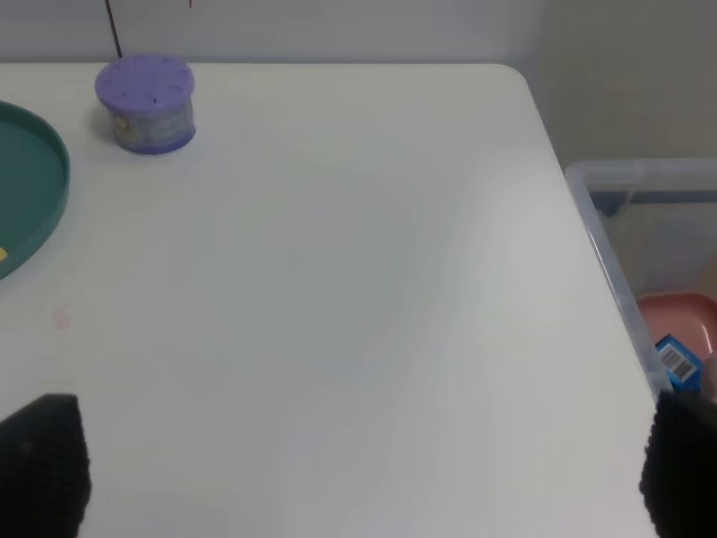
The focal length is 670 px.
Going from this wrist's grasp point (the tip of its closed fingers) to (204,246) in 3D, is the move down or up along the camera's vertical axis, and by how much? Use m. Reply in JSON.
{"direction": "up", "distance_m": 0.051}

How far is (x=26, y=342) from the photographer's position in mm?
437

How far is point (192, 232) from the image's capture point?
50.7cm

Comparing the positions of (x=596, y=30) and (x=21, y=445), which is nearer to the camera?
(x=21, y=445)

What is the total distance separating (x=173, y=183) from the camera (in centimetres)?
54.1

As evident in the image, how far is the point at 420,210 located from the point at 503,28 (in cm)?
23.9

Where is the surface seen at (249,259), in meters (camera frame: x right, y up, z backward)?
(-0.078, 0.010, -0.492)

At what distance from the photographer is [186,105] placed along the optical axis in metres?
0.546

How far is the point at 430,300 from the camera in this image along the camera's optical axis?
0.474 metres

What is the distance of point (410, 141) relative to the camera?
58.8 cm

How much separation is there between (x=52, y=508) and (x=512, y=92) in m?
0.608

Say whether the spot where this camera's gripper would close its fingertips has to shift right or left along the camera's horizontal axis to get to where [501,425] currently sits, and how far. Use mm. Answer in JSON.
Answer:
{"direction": "right", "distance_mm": 84}

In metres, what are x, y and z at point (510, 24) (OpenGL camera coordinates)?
(0.148, 0.238, -0.652)

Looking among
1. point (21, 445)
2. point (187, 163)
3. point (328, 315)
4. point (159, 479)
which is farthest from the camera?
point (187, 163)

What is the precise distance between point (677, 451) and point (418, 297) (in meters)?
0.364

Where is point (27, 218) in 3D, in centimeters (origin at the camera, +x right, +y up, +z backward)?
(-24.1, 4.0, -50.0)

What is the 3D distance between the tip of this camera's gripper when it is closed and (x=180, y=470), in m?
0.298

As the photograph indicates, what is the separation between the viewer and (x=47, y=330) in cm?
44.4

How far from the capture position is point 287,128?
593 mm

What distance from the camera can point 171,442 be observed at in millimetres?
397

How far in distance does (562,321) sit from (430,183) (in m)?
0.160

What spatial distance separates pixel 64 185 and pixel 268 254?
0.529 feet

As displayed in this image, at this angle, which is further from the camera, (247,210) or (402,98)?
(402,98)

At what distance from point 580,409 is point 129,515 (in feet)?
0.893

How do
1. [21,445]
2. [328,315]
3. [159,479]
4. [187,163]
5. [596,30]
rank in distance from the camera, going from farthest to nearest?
[596,30], [187,163], [328,315], [159,479], [21,445]

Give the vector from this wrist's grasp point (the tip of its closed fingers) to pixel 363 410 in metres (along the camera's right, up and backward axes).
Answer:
(0.000, -0.054, -0.297)
